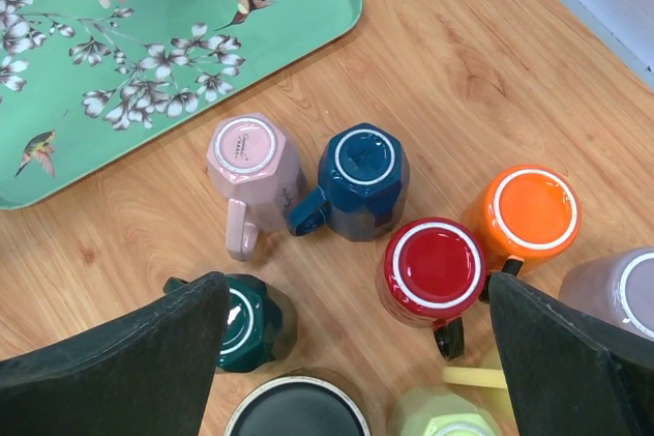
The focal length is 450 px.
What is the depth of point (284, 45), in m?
0.49
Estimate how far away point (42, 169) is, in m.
0.45
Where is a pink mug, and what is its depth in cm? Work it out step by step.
Position in the image: (254, 167)
Edge pixels: (221, 193), (302, 174)
Span in the image = sqrt((302 - 221)**2 + (193 - 174)**2) = 83 px
Physical span ~ 6.8 cm
Distance = focal length * physical span / span in the image = 450 * 6.8 / 83 = 36.9 cm
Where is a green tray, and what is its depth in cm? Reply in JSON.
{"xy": [64, 77], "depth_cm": 47.9}
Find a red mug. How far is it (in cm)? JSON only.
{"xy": [430, 268], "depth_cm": 35.1}
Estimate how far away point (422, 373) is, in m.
0.41
